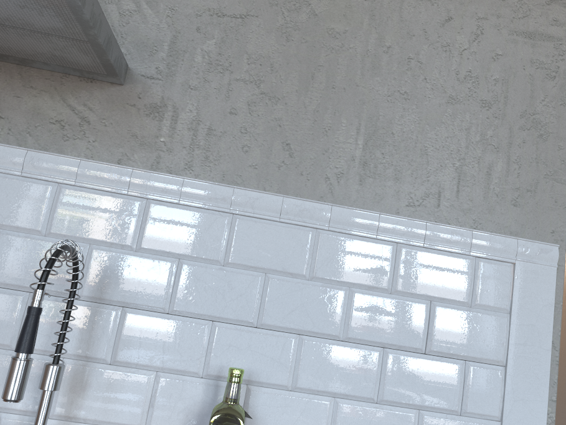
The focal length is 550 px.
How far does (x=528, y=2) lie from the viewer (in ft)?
4.73

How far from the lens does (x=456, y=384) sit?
1.20m

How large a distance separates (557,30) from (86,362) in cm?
142

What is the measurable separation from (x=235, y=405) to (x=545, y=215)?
34.3 inches

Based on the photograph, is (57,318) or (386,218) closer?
(57,318)

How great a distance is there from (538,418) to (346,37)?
101cm

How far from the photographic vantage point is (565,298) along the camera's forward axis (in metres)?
3.51

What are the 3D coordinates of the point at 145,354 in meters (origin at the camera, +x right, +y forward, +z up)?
(-0.29, 1.18, -0.30)

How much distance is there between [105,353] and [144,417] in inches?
6.1

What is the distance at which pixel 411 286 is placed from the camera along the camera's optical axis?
1239 millimetres

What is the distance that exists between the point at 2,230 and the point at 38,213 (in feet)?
0.26

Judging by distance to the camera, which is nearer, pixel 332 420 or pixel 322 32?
pixel 332 420

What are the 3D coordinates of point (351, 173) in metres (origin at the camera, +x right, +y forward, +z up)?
(0.17, 1.32, 0.09)

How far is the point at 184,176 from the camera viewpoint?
129cm

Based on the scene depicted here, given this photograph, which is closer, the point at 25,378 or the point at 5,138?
the point at 25,378

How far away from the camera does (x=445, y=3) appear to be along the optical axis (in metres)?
1.42

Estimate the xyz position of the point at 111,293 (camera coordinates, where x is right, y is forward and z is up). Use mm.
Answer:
(-361, 1194, -172)

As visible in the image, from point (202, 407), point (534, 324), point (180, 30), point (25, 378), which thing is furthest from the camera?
point (180, 30)

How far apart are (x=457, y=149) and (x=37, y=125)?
0.99 metres

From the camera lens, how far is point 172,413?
1157 millimetres

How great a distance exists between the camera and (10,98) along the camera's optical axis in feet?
4.26

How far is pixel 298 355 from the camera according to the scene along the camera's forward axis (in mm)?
1197

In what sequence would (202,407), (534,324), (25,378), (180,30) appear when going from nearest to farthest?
(25,378)
(202,407)
(534,324)
(180,30)
